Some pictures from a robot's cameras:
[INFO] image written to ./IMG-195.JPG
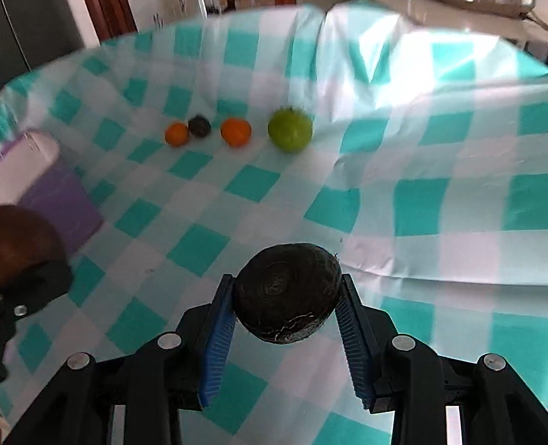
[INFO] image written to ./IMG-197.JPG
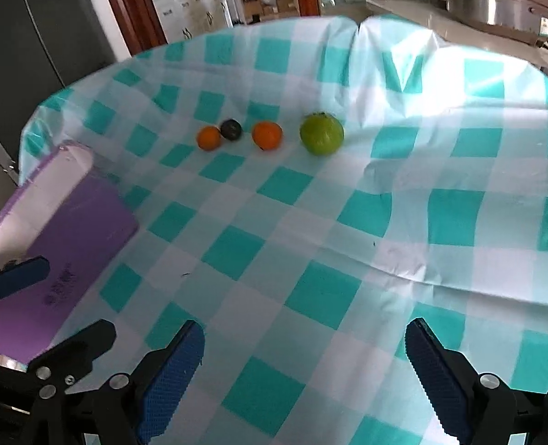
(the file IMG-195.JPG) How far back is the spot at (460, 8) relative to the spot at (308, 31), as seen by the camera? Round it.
21cm
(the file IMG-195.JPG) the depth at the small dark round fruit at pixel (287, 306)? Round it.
10cm
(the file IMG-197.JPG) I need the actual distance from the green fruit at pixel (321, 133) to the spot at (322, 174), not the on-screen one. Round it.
5cm
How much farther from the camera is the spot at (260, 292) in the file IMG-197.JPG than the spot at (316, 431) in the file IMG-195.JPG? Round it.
8cm
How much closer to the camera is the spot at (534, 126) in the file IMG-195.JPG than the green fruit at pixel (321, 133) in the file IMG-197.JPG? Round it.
16cm
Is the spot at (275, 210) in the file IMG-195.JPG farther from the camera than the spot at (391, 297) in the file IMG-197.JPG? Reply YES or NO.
YES
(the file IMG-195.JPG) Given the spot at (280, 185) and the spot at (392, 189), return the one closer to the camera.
the spot at (392, 189)
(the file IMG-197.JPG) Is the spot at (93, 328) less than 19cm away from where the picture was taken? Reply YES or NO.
YES
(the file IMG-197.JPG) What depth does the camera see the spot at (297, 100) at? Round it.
41cm
